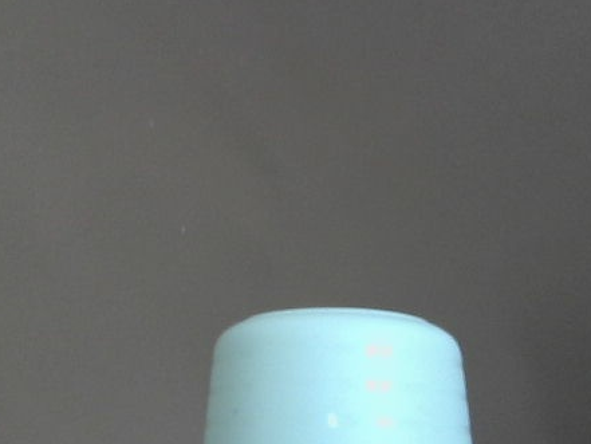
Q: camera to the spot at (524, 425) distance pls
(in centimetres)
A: 23 centimetres
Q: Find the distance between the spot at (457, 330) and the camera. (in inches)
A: 9 inches
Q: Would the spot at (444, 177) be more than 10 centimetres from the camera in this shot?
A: yes
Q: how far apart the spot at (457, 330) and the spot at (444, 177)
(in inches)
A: 2 inches
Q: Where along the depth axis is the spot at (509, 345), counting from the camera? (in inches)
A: 9 inches
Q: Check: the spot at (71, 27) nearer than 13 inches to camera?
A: yes
